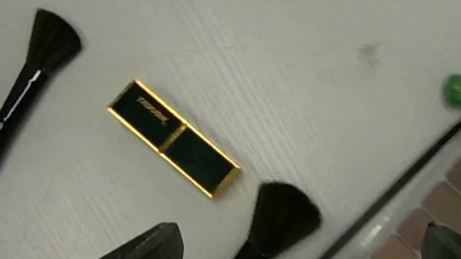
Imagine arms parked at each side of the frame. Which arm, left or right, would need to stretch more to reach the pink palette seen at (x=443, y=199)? left
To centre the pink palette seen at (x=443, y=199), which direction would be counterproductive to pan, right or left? left
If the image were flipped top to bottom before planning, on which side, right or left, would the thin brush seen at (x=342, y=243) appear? right
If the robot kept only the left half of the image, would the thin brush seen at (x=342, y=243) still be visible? no
